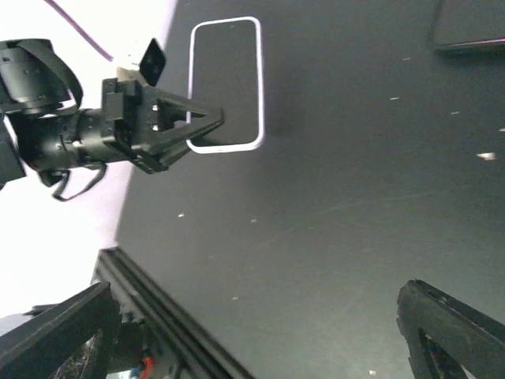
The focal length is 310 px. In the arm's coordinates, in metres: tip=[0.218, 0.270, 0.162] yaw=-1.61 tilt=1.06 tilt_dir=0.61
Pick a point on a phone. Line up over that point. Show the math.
Phone: at (225, 76)
Going straight down, the gripper lands at: (439, 291)
Gap right in the picture: about -0.138 m
Gap up in the picture: about 0.204 m
Picture right, in the arm's axes = (cos(yaw), sin(yaw)) = (cos(-1.61), sin(-1.61)) = (-0.039, -0.999)
Picture up, in the arm's axes = (-sin(yaw), cos(yaw)) = (0.999, -0.039)
Move = gap right * picture right + gap up * picture up = -0.138 * (-0.039, -0.999) + 0.204 * (0.999, -0.039) = (0.209, 0.130) m
Goal = tip + move = (0.218, 0.270) + (0.209, 0.130) = (0.427, 0.400) m
Distance to move = sqrt(0.209^2 + 0.130^2) = 0.246 m
Lined up before the move (within 0.02 m)? 0.246 >= 0.02, so no
